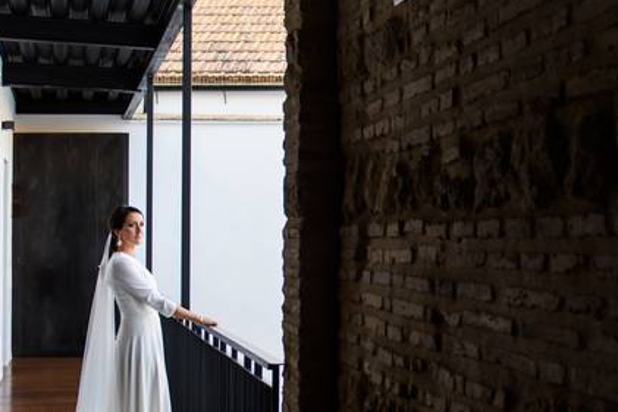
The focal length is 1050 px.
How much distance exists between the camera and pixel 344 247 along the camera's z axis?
4.35 metres

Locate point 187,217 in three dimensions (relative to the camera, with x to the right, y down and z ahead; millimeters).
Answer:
(-921, 91, 8145)

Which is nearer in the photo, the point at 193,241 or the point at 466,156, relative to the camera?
the point at 466,156

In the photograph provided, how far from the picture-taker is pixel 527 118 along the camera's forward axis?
2714mm

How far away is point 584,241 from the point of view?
2428 millimetres

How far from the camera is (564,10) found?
8.34 feet

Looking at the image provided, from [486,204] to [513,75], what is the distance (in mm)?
385

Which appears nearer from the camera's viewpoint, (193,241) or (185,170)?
(185,170)

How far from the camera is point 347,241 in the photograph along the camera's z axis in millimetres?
4302

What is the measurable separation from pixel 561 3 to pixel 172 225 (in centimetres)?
1235

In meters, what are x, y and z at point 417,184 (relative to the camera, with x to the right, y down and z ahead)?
(0.37, -0.07, 3.53)

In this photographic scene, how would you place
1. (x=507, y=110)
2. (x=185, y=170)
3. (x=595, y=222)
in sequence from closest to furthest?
(x=595, y=222)
(x=507, y=110)
(x=185, y=170)

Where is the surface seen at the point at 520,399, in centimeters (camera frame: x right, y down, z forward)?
(56, 52, 274)

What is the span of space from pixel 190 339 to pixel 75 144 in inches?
310

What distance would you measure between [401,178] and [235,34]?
1207cm

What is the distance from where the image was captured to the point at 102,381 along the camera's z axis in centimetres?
641

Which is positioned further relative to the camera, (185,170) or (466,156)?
(185,170)

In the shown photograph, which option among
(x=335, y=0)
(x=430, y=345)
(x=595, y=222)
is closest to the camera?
(x=595, y=222)

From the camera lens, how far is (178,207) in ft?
48.2

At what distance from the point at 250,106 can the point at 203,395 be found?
8332mm

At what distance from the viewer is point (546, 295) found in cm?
261

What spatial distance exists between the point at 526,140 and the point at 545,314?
458 millimetres

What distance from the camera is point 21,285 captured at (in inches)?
583
